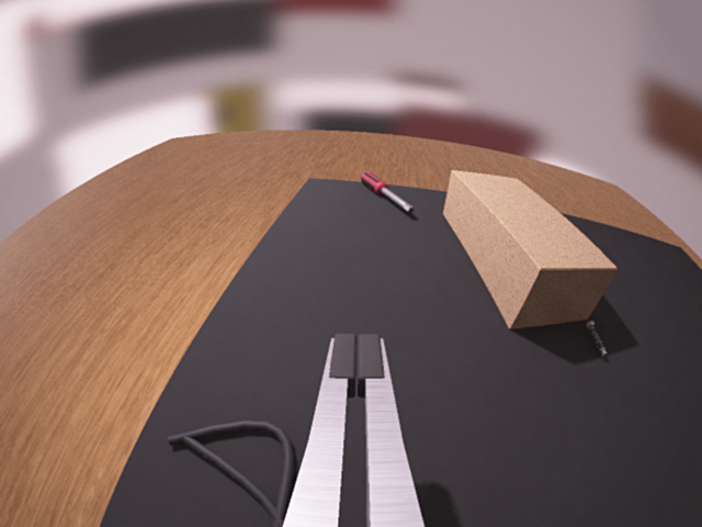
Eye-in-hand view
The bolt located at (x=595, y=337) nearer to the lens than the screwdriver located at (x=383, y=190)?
yes
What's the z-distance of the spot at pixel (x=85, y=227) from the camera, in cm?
Its depth is about 177.0 centimeters.
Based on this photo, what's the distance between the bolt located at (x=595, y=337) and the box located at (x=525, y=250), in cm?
Estimated: 10.3 centimeters.
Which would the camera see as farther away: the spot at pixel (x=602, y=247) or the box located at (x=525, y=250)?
My answer is the spot at pixel (x=602, y=247).
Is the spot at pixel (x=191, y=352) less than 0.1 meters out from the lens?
no
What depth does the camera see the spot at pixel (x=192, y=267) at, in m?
I'd estimate 1.399 meters.
